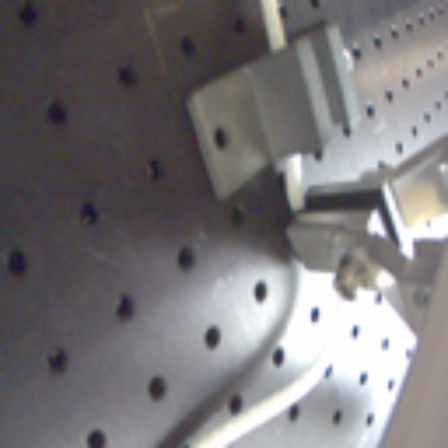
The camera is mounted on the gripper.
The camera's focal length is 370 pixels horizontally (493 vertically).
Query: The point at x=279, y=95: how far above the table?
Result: It's 0.015 m up.
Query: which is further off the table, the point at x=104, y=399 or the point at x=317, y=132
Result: It's the point at x=317, y=132.
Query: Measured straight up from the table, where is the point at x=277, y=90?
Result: Its height is 0.015 m.
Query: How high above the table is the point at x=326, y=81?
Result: It's 0.022 m up.
